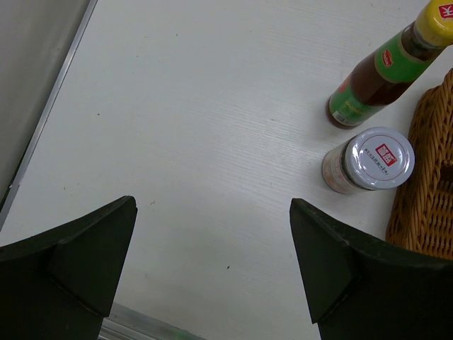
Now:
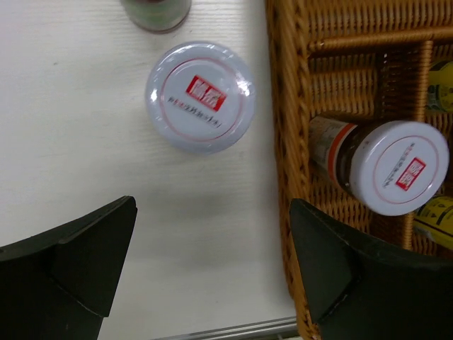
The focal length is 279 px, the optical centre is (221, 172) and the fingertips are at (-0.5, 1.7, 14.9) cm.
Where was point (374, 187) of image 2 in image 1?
out of view
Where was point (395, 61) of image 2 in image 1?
out of view
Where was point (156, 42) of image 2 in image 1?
[334, 131]
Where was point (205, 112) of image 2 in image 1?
[381, 164]
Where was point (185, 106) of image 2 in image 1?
[372, 156]
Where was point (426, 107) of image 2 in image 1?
out of view
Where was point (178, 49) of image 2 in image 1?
[379, 128]
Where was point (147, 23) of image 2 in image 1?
[345, 117]
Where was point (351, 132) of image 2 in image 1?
out of view
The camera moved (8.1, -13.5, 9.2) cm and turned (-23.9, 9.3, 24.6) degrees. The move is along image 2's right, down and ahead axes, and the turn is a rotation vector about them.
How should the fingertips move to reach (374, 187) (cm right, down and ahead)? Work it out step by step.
Match in image 1: out of view, so can't triangulate
Estimated depth ≈ 17.1 cm
Right of the camera = (x − centre x) × depth / focal length = (374 − 221) × 17.1 / 279 = 9.4 cm
Down from the camera = (y − centre y) × depth / focal length = (187 − 172) × 17.1 / 279 = 0.9 cm
Offset = (right, down, depth) − fingertips = (9.4, 0.9, 17.1) − (-0.5, 1.7, 14.9) = (9.9, -0.8, 2.2) cm
Between the fingers? no
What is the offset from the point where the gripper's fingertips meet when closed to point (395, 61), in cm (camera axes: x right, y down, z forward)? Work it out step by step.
Match in image 1: out of view, so can't triangulate
Estimated depth ≈ 22.7 cm
Right of the camera ≈ 14.4 cm
Down from the camera ≈ -9.1 cm
Offset = (right, down, depth) − fingertips = (14.4, -9.1, 22.7) − (-0.5, 1.7, 14.9) = (14.9, -10.8, 7.8) cm
Between the fingers? no
